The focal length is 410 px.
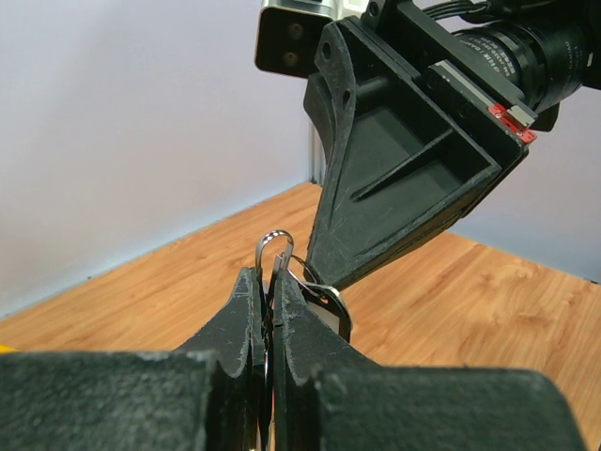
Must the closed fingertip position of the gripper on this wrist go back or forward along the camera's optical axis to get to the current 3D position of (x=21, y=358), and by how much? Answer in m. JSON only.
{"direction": "back", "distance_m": 0.115}

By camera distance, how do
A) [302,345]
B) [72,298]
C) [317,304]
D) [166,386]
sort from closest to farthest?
1. [166,386]
2. [302,345]
3. [317,304]
4. [72,298]

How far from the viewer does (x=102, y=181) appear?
2.267 ft

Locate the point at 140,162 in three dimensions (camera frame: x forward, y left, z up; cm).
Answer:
(73.2, 29.7, 11.7)

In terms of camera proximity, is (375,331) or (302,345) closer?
(302,345)

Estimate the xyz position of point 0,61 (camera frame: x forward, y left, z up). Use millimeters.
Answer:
(532, 417, 228)

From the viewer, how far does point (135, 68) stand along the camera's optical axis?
673 mm

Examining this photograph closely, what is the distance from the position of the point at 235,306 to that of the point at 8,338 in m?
0.645

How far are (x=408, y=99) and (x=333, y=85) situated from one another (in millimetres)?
35

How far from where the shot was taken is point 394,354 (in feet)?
1.828

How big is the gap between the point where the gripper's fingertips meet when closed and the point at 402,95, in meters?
0.094

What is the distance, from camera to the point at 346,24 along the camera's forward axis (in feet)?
0.603

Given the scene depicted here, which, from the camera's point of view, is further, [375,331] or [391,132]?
[375,331]

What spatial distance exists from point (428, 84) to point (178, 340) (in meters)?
0.517

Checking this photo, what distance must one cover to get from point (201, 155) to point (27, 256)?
368 mm

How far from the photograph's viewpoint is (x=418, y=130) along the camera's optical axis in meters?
0.173

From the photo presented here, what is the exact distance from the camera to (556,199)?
2.495 ft

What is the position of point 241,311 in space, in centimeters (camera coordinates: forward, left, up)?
(10.0, 1.5, -2.1)

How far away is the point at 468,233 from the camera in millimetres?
900

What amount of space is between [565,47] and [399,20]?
93 millimetres

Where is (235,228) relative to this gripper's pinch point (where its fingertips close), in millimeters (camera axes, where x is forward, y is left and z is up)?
(709, 128, 12)

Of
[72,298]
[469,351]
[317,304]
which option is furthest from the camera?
[72,298]

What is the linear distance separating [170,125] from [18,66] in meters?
0.261

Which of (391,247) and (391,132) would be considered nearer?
(391,247)

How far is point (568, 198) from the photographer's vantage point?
0.748 meters

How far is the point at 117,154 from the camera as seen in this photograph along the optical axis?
697mm

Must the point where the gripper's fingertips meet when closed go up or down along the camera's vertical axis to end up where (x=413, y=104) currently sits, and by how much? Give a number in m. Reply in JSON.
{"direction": "up", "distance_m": 0.069}
